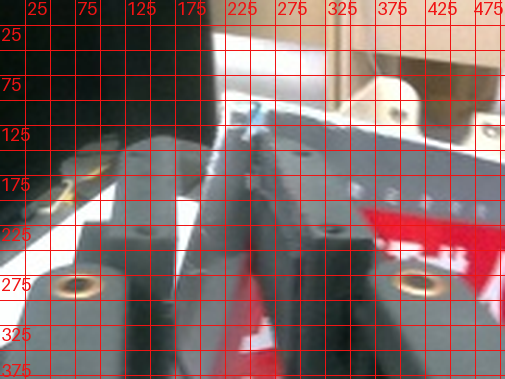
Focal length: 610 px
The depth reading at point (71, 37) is 5 feet.
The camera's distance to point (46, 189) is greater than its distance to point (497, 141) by 4 feet.
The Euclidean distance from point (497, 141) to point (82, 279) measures 1 foot.
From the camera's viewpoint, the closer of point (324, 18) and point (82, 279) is point (82, 279).
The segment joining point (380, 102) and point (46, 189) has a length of 5 feet.
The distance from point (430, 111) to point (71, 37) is 4 feet.
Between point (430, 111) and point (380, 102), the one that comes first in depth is point (380, 102).
